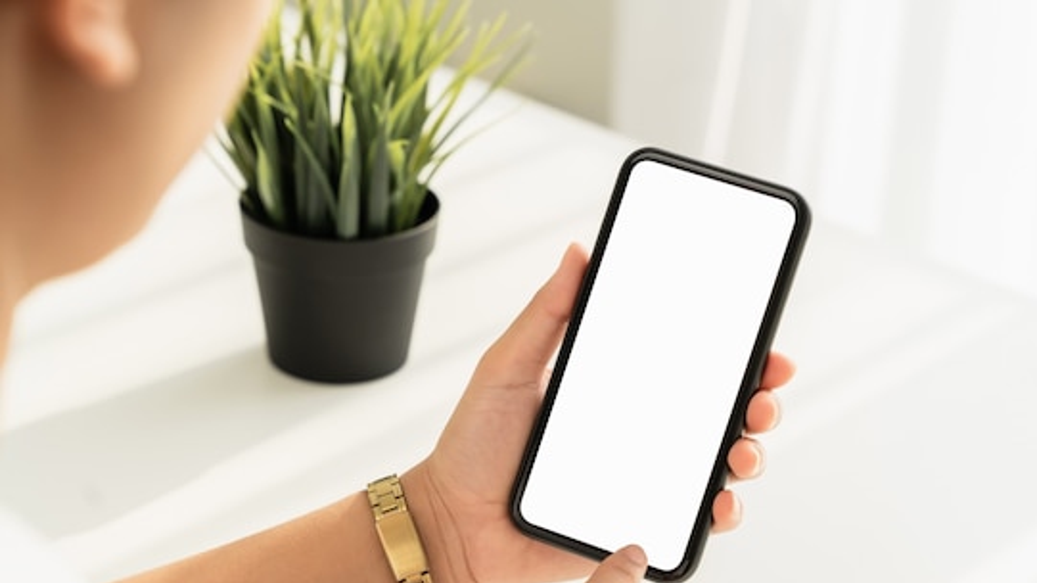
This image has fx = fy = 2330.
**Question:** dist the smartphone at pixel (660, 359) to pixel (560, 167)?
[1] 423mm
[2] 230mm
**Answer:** 1

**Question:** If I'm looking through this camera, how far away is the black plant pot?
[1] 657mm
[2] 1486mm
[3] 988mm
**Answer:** 3

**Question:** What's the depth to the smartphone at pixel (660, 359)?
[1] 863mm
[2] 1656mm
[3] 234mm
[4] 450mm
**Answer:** 1

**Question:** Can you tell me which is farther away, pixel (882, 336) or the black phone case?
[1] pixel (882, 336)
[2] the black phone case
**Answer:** 1

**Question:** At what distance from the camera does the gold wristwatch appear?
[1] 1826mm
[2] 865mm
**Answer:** 2

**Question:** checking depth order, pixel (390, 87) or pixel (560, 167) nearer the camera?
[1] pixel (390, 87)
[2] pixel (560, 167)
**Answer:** 1

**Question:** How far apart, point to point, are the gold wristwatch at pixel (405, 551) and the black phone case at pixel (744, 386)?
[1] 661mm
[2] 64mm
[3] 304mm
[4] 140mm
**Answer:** 4

